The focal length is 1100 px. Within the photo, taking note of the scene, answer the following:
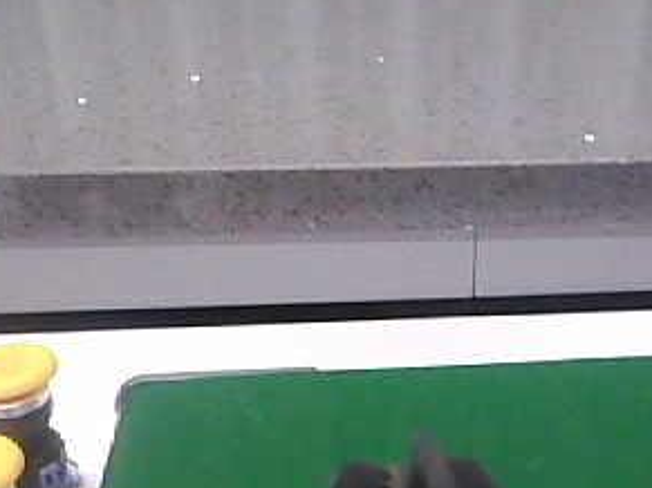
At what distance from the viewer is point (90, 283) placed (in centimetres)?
60.9

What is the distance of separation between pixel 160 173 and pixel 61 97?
13.6cm

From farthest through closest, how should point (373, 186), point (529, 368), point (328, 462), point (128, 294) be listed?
1. point (128, 294)
2. point (373, 186)
3. point (529, 368)
4. point (328, 462)

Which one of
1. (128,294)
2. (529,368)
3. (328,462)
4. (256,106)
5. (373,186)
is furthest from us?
(256,106)

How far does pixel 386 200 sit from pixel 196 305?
12.5cm

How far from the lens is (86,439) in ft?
1.719

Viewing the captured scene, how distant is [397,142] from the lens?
594 mm

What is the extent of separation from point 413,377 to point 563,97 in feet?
0.917

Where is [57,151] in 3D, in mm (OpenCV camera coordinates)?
(-142, -49, 597)

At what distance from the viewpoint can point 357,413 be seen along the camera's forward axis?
0.418m

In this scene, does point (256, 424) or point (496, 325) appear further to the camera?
point (496, 325)

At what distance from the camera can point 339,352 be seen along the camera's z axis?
58.4 cm

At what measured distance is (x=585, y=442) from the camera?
394mm

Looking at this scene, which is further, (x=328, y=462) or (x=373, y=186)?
(x=373, y=186)

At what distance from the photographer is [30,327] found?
2.044ft

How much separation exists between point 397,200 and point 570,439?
21.4 centimetres

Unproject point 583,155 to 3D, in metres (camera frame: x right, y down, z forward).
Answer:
(0.136, -0.047, 0.573)

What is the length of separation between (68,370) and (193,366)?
0.064 meters

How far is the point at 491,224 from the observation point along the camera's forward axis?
1.934 feet

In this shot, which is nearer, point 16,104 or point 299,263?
point 299,263

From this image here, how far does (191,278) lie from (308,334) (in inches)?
2.78

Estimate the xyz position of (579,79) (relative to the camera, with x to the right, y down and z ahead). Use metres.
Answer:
(0.158, -0.103, 0.682)

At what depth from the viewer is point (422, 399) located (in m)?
0.423
